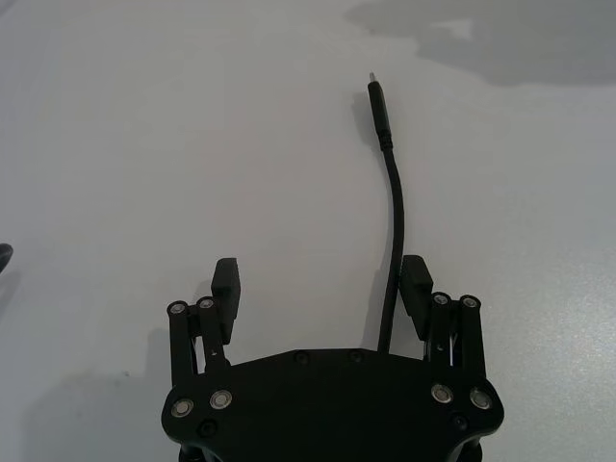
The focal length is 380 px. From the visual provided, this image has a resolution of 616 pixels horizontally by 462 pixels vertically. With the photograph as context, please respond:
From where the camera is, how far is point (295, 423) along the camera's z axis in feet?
0.33

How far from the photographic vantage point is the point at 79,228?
0.669 feet

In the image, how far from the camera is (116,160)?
22.5 centimetres

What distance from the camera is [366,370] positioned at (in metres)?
0.11

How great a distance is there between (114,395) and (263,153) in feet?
0.49

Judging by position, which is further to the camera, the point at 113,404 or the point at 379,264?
the point at 379,264

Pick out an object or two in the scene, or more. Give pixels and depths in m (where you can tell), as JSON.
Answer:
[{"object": "small flat plug", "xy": [376, 100], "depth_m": 0.230}, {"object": "data cable", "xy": [395, 213]}]

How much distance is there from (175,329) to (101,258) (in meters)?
0.08

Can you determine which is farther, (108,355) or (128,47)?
(128,47)

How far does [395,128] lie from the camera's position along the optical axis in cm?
23.7

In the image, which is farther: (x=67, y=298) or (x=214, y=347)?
(x=67, y=298)

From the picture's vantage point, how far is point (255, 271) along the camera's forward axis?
196 millimetres

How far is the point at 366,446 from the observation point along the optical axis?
94mm

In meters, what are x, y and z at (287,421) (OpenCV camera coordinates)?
(-0.005, 0.050, 0.100)

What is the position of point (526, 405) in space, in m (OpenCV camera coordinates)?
(0.100, 0.079, 0.170)

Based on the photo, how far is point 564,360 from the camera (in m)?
0.18

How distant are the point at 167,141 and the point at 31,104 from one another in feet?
0.33

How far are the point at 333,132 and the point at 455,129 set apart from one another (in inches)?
3.05
